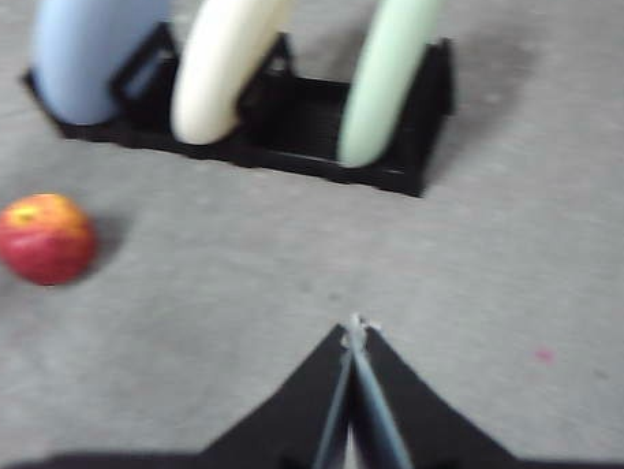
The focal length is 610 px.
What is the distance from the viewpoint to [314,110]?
23.92 inches

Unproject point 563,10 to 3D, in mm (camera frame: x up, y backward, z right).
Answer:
(235, -624, 263)

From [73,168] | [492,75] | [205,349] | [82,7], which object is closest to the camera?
[205,349]

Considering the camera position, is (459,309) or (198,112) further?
(198,112)

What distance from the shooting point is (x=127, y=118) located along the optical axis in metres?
0.611

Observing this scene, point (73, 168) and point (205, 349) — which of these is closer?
point (205, 349)

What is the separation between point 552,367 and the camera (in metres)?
0.407

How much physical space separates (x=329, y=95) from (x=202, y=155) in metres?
0.138

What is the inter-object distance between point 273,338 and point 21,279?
0.804 ft

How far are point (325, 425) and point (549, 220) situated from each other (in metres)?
0.440

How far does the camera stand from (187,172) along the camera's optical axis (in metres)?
0.599

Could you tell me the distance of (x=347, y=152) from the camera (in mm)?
459

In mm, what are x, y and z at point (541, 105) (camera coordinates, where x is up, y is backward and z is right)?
(119, -552, 211)

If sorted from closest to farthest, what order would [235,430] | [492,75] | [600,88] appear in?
[235,430] < [600,88] < [492,75]

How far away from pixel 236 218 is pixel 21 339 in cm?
19.6

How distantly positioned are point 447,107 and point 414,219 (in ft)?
0.409

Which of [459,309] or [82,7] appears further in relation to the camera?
[82,7]

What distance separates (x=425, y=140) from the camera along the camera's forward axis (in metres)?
0.506

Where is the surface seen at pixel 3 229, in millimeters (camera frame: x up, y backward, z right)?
(5, -510, -243)

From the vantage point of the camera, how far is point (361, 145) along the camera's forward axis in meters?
0.451

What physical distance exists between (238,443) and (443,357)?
37.4cm

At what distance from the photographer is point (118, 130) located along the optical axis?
622 millimetres

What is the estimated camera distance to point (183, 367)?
469 millimetres
